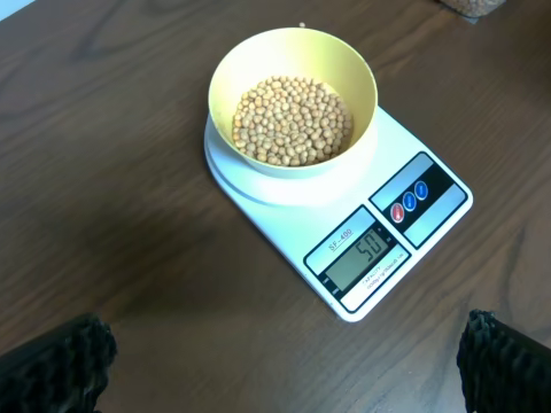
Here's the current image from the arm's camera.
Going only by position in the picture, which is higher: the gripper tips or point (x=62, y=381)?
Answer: the gripper tips
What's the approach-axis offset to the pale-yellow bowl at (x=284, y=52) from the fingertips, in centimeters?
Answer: 24.9 centimeters
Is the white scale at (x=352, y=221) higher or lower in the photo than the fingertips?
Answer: higher
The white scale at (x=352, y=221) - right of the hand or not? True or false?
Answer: true
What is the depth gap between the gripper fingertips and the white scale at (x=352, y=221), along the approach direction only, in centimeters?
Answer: 18.7 centimeters
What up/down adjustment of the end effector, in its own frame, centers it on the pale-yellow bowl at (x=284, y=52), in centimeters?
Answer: 5.3 centimeters up
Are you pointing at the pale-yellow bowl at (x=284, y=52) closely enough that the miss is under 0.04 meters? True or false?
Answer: false
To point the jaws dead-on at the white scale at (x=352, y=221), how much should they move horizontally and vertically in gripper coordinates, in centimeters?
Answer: 5.1 centimeters right and 6.7 centimeters down
